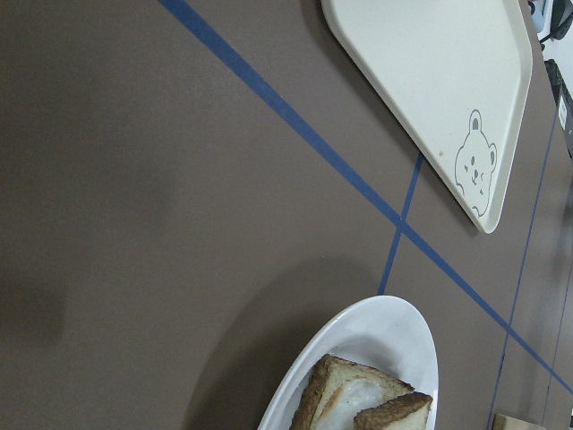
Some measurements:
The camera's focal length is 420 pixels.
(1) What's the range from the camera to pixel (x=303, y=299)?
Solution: 273 millimeters
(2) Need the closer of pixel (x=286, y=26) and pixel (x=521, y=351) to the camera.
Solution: Pixel (x=286, y=26)
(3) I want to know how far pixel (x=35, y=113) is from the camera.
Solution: 153 millimeters
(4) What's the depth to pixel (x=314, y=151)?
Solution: 269 millimeters
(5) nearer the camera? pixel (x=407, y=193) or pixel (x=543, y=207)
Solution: Pixel (x=407, y=193)
